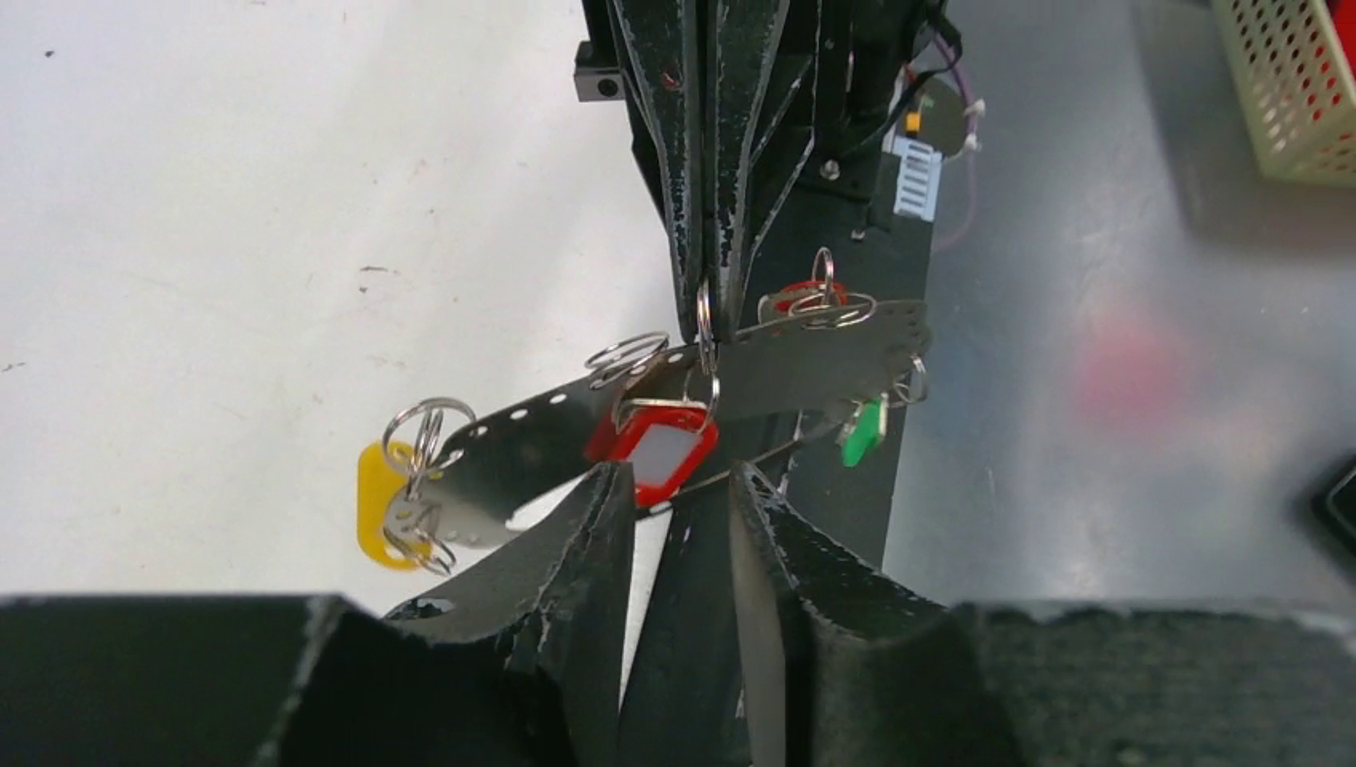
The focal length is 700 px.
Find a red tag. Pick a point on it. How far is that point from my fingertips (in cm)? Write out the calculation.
Where the fingertips would meet: pixel (680, 476), depth: about 14.9 cm
Red tag: pixel (666, 440), depth: about 15.8 cm
Forward = object depth - fingertip depth = 15.8 - 14.9 = 0.9 cm
Right of the fingertips: about -0.3 cm
Down from the fingertips: about -0.7 cm
Straight-line distance = sqrt(forward^2 + right^2 + down^2) = sqrt(0.9^2 + (-0.3)^2 + (-0.7)^2) = 1.2 cm
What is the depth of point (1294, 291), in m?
0.504
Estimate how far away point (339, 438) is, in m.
0.405
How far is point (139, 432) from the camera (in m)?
0.397
